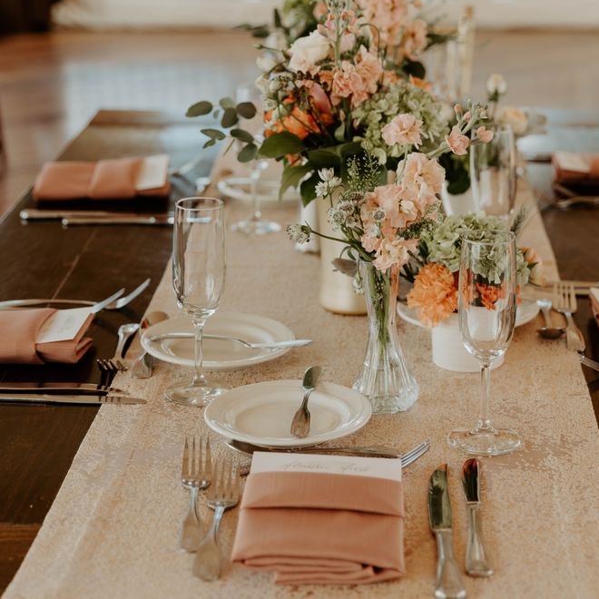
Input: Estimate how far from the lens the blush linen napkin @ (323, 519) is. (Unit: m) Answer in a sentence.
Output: The blush linen napkin @ (323, 519) has a depth from the camera of 1.31 meters.
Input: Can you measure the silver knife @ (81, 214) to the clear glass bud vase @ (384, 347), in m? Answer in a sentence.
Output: The silver knife @ (81, 214) and the clear glass bud vase @ (384, 347) sit about 0.80 meters from each other.
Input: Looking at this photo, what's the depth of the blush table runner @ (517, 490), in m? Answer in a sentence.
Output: The blush table runner @ (517, 490) sits 1.43 meters from the camera.
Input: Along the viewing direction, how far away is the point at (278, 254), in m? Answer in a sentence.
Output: The point at (278, 254) is at a depth of 2.12 meters.
